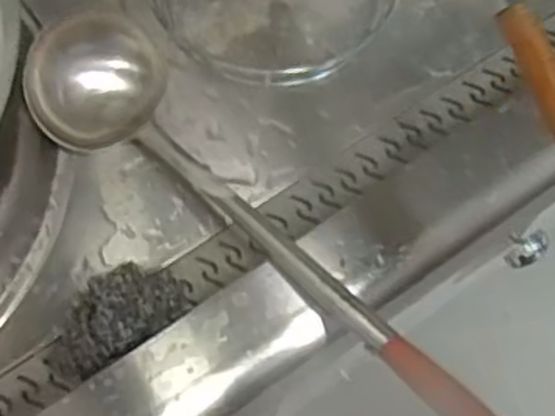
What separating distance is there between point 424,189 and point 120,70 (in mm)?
294

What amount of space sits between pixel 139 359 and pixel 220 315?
7.3 centimetres

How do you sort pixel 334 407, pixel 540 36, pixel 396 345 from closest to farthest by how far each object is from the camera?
pixel 540 36
pixel 396 345
pixel 334 407

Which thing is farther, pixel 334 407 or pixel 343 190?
pixel 334 407

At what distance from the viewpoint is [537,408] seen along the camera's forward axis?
147.9 centimetres

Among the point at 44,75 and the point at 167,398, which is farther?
the point at 44,75

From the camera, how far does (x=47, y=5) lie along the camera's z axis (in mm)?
902

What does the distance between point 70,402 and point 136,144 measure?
0.793 ft

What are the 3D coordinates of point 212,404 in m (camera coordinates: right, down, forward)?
(-0.051, 0.152, 0.687)

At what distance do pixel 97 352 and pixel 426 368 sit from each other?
260 millimetres

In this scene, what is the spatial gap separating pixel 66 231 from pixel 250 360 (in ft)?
0.686

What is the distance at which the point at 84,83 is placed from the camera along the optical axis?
785 mm

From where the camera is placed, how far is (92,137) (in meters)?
0.795

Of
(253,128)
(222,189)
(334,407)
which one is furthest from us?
(334,407)

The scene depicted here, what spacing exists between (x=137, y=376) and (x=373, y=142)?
1.016 ft

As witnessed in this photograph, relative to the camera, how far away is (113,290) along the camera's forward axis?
0.709m

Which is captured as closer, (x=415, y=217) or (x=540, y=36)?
(x=540, y=36)

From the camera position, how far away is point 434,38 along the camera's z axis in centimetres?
86.0

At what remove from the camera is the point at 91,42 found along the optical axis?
78.1cm

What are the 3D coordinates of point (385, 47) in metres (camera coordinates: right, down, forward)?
(0.103, -0.155, 0.848)

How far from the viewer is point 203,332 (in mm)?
698

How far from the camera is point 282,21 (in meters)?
0.856

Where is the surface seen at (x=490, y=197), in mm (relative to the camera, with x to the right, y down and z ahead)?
(176, -10, 751)
